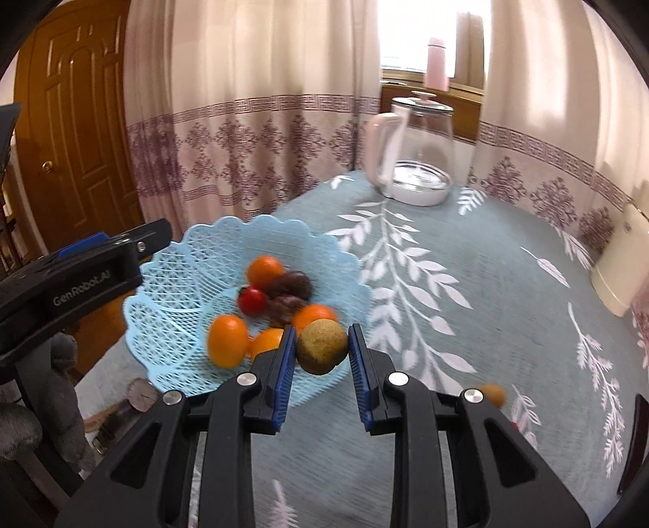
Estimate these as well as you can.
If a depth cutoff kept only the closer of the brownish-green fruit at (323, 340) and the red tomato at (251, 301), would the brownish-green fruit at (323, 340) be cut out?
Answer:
no
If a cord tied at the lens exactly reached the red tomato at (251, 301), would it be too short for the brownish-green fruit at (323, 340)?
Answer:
no
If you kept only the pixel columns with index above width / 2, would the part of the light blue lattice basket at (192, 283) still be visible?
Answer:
no
